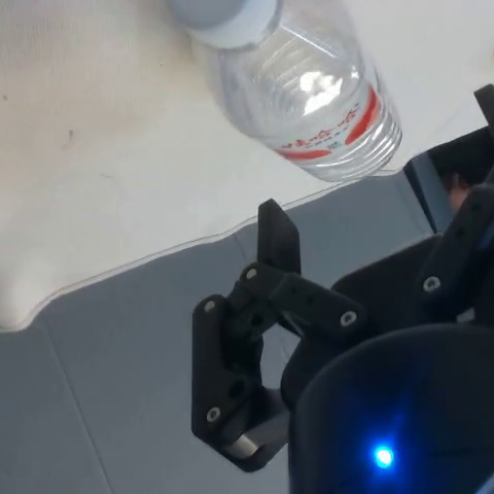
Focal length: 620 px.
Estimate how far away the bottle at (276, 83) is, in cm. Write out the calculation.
Real span: about 5.8 cm
Opposite edges: (222, 110), (357, 43)
Apparent span = sqrt((357 - 222)^2 + (110 - 43)^2) = 151 px
Distance = focal length * real span / apparent span = 620 * 5.8 / 151 = 23.8 cm
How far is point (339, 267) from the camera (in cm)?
125.5
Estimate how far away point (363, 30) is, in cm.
33.2
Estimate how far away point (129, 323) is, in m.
1.168
